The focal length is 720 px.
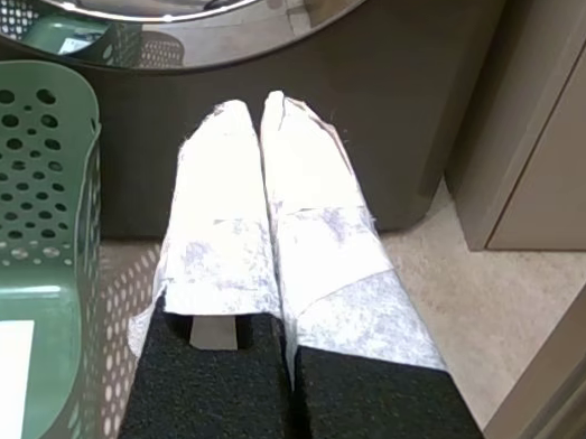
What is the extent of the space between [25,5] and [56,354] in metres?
0.385

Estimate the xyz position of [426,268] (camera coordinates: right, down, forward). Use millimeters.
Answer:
(159, 56, 925)

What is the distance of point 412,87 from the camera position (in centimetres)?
74.4

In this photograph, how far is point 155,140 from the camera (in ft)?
2.511

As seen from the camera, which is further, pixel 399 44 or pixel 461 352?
pixel 461 352

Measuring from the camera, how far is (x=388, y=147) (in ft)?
2.654

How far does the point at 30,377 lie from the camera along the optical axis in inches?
29.98

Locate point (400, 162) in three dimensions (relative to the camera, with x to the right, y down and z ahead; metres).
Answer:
(0.118, -0.066, 0.834)

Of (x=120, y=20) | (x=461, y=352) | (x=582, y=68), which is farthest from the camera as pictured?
(x=461, y=352)

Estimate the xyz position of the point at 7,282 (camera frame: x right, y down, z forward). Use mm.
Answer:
(-331, 73, 820)

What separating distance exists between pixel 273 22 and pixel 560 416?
0.370m

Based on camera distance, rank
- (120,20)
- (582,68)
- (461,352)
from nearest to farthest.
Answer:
(120,20), (582,68), (461,352)

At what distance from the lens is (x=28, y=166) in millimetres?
717

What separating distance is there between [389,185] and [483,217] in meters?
0.127

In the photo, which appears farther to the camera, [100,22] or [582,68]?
[582,68]

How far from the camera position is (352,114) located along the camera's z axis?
76.0 centimetres

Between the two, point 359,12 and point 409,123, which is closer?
point 359,12

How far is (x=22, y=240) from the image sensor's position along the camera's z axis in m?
0.795

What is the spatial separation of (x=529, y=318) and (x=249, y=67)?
18.00 inches

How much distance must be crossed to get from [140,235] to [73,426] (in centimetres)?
43.7

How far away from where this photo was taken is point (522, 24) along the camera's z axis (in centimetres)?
73.6

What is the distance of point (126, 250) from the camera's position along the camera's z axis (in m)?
0.909

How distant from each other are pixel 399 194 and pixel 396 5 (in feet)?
0.905
